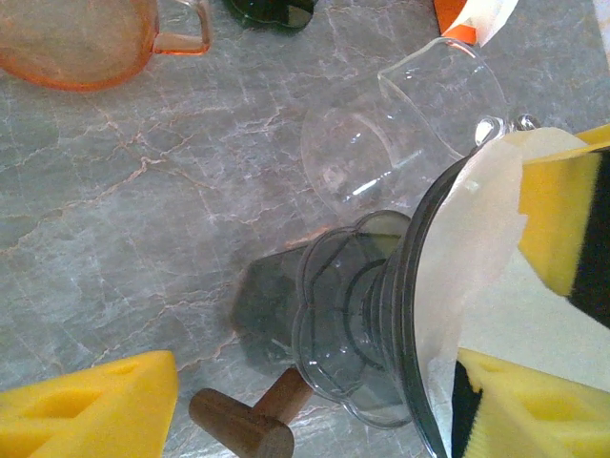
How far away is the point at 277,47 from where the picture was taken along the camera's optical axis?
292 millimetres

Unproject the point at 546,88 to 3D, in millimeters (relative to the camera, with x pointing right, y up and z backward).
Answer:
(310, 178, -467)

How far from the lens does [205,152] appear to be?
0.251 m

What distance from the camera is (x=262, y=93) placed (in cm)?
27.9

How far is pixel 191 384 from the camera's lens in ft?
0.730

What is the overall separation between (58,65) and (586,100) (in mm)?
614

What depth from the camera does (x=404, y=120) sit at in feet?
1.121

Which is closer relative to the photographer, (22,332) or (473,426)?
(473,426)

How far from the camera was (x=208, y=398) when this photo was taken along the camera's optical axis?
7.62 inches

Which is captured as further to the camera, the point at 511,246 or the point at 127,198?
the point at 127,198

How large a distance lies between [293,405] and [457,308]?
10.0 cm

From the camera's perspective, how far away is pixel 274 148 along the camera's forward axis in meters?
0.276

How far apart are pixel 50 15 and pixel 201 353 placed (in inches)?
8.73

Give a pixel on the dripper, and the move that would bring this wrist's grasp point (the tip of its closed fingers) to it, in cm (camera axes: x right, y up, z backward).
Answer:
(357, 324), offset (2.4, -0.6, -6.7)

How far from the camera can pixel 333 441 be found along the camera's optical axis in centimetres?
25.7

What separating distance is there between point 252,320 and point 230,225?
0.064 meters

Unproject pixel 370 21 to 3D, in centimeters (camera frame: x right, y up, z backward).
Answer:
(6.5, 19.3, -34.4)
